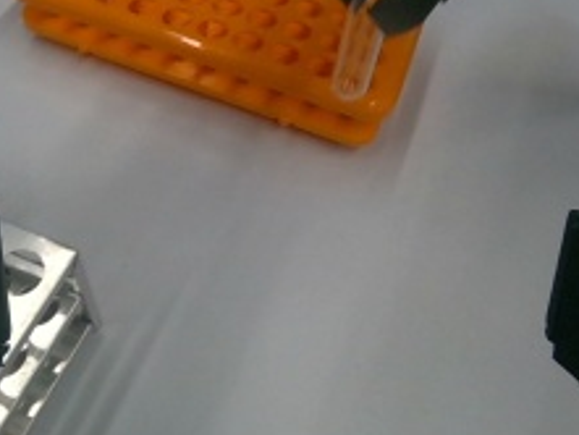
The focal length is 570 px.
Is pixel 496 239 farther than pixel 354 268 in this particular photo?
Yes

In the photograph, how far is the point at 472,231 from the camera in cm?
33.3

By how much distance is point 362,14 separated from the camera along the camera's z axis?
21.0 centimetres

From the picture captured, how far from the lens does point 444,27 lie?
42.1cm

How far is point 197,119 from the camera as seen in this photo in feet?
1.132

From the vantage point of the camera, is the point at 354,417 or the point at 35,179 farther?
the point at 35,179

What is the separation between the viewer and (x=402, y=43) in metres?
0.337

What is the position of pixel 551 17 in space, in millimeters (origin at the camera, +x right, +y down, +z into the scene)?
(195, -151, 443)

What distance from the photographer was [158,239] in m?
0.300

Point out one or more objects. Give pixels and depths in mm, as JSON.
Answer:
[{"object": "orange plastic tube rack", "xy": [195, 1], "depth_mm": 342}]

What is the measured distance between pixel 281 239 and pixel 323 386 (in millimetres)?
79

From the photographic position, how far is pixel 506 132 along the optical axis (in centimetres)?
37.7

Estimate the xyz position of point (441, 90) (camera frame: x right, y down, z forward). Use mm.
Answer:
(100, -85, 388)

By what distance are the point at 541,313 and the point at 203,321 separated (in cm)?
17.6

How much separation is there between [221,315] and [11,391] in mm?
106

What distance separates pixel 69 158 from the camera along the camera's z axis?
0.316 metres

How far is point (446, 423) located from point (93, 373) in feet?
0.543

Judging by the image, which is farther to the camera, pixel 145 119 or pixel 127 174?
pixel 145 119
